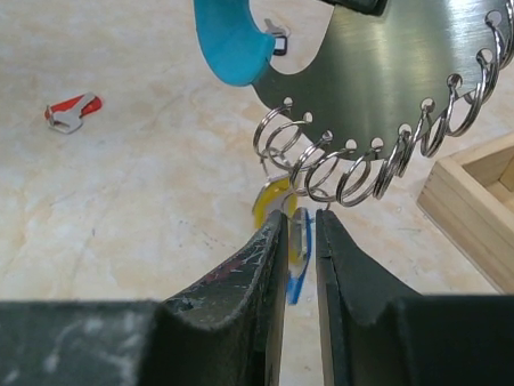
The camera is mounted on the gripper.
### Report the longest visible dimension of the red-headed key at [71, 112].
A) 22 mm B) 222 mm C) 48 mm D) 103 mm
C

